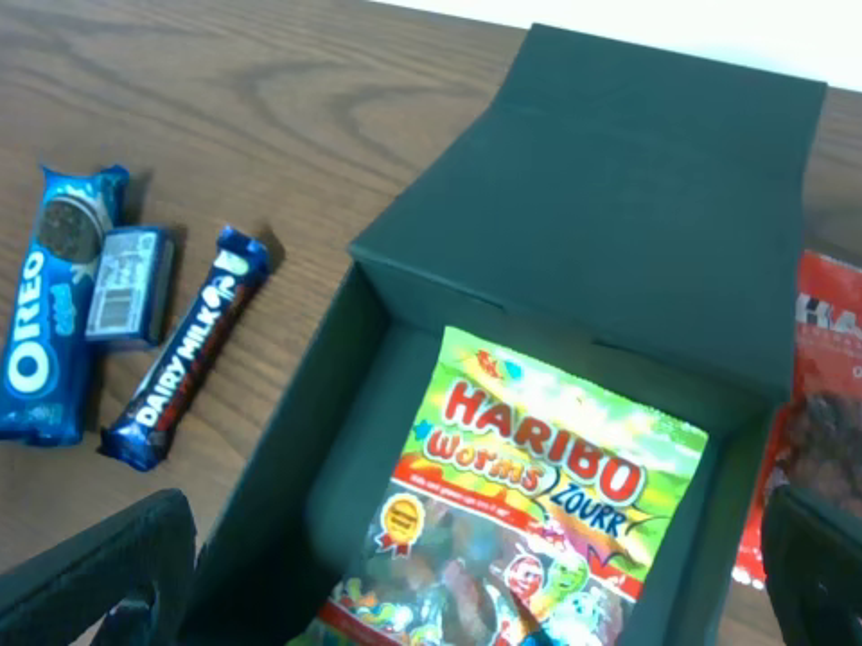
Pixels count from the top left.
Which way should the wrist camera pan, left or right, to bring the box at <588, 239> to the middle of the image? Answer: right
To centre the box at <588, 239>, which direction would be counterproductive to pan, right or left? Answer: left
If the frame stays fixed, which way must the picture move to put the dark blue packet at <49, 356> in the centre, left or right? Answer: right
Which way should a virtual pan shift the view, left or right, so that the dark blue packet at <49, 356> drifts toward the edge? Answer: right
